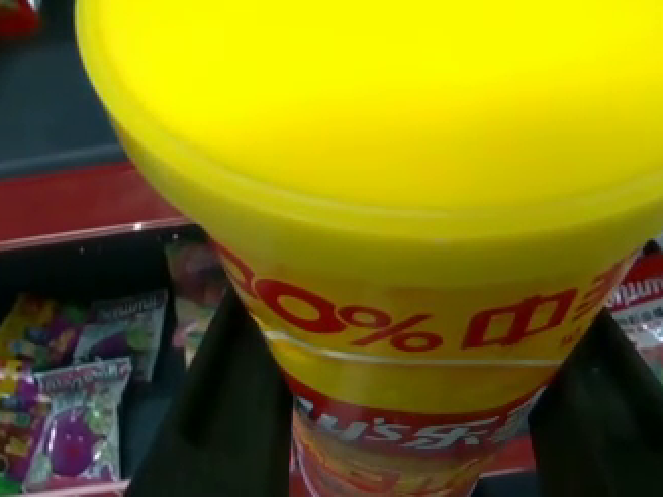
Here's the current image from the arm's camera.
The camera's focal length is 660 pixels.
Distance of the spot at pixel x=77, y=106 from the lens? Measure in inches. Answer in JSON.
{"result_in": 15.9}
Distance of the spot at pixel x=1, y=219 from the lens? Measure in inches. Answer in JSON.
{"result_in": 14.7}
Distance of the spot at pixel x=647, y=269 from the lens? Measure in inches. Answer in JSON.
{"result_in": 28.0}
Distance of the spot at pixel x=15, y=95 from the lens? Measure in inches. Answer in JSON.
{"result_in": 16.9}
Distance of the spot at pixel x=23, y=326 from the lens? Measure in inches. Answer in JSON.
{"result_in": 32.5}
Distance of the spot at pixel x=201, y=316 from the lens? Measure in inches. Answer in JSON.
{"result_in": 31.0}
